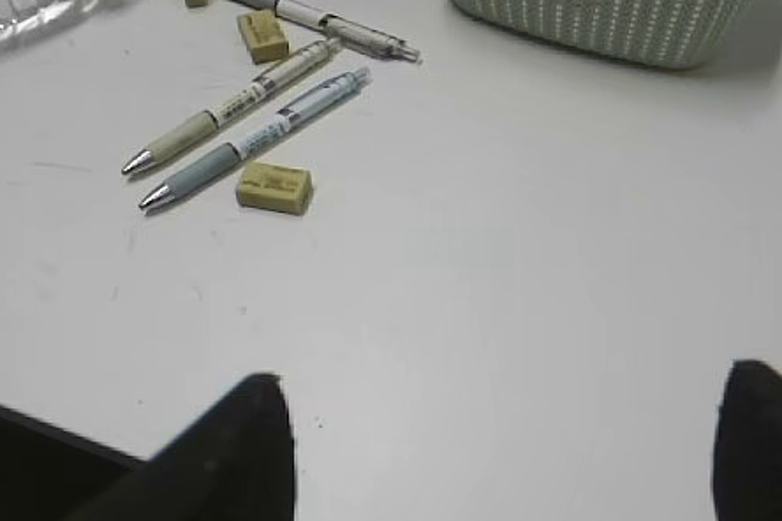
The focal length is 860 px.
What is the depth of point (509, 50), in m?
0.519
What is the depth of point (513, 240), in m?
0.429
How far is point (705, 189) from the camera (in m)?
0.458
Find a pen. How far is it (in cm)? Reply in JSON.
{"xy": [309, 106], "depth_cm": 46.7}
